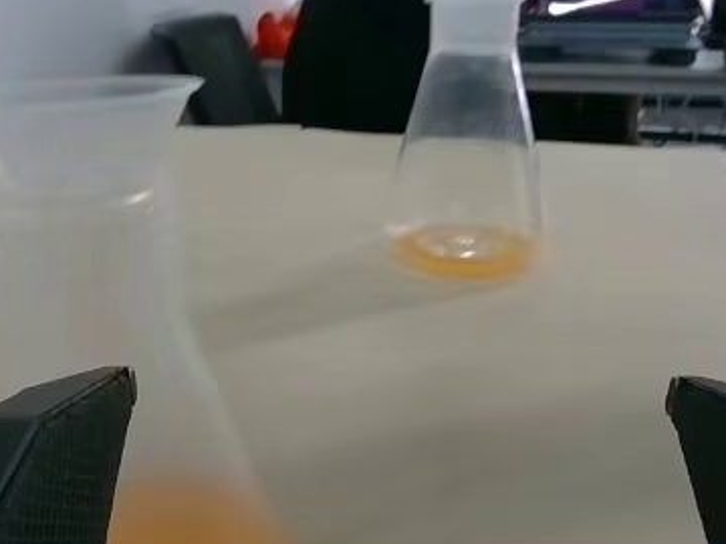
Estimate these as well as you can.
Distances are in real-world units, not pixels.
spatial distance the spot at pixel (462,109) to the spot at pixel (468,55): 29 mm
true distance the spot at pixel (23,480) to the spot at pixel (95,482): 21 mm
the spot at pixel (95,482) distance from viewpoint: 86 mm
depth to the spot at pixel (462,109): 415 mm
